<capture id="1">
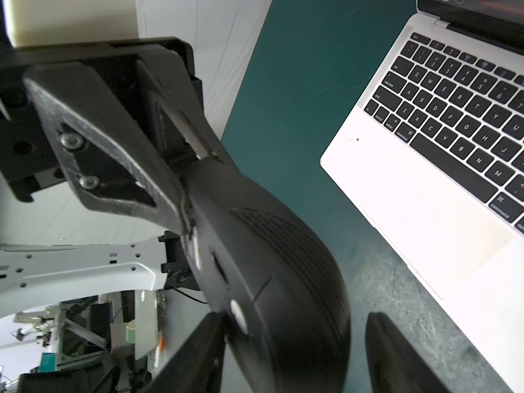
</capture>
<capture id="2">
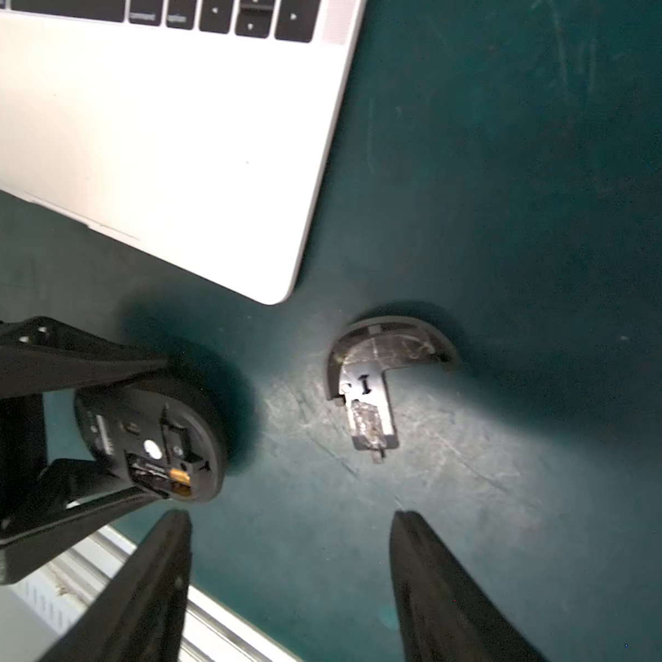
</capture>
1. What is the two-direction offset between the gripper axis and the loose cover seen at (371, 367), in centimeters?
Needs 3.7 cm to the right and 0.4 cm up to point at the loose cover seen at (371, 367).
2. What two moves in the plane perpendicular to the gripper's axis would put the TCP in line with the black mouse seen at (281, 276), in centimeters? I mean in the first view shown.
Move 0.2 cm to the left and 3.6 cm up.
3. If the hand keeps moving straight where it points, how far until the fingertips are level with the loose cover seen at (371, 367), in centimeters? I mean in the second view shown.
Roughly 6.8 cm ahead of the tips.
